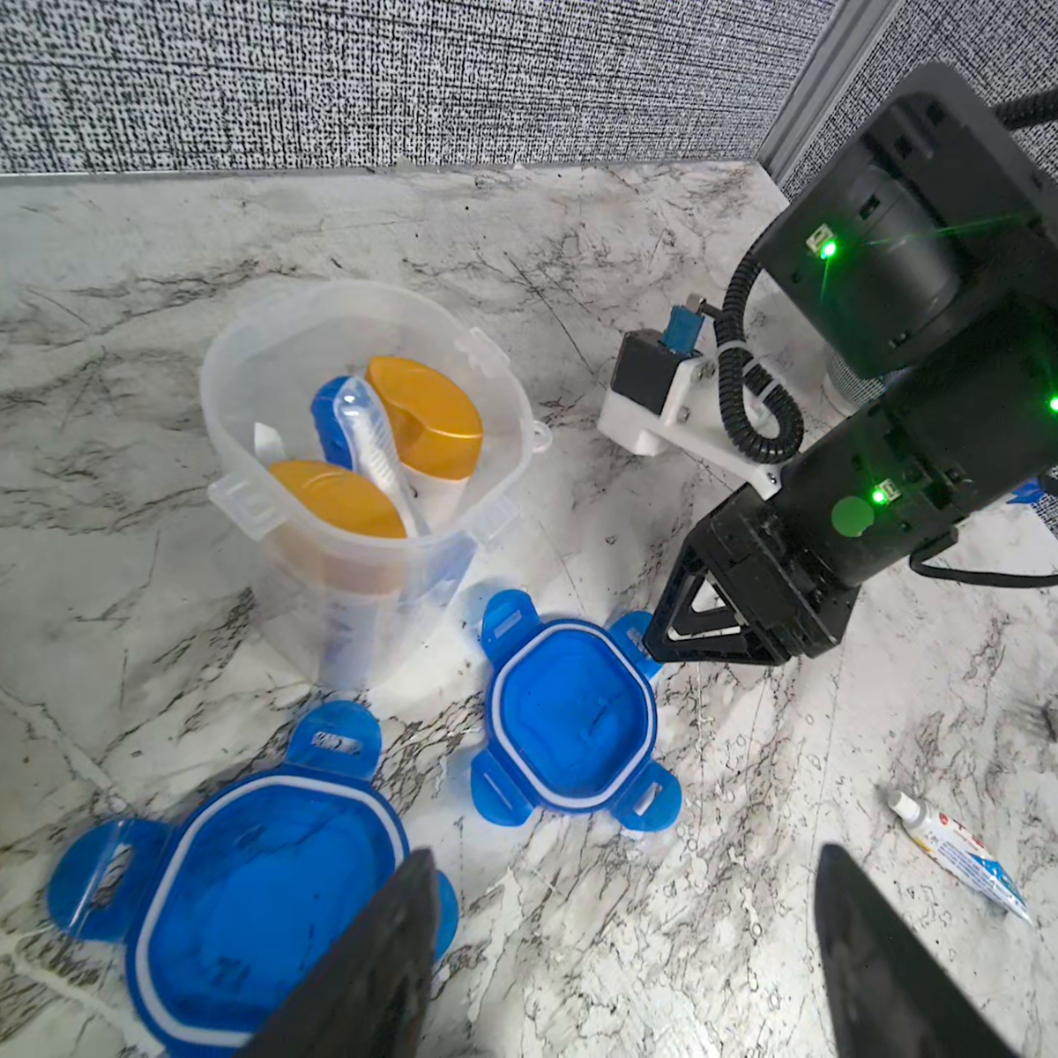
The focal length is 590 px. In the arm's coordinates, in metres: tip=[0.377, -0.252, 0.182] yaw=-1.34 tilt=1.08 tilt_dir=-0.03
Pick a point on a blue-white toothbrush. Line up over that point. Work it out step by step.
Blue-white toothbrush: at (364, 438)
Going straight down, the gripper lands at: (425, 907)
Error right in the image: about -0.054 m
Error up in the image: about 0.098 m
Image right, in the arm's axes = (cos(yaw), sin(yaw)) = (cos(-1.34), sin(-1.34)) = (0.229, -0.973)
Image up, in the arm's axes = (-sin(yaw), cos(yaw)) = (0.973, 0.229)
Move = error right * image right + error up * image up = -0.054 * (0.229, -0.973) + 0.098 * (0.973, 0.229) = (0.083, 0.075) m
New position = tip + move = (0.377, -0.252) + (0.083, 0.075) = (0.460, -0.177) m
Length of the move = sqrt(0.083^2 + 0.075^2) = 0.112 m
Lined up before moving (within 0.02 m)? 0.112 >= 0.02, so no
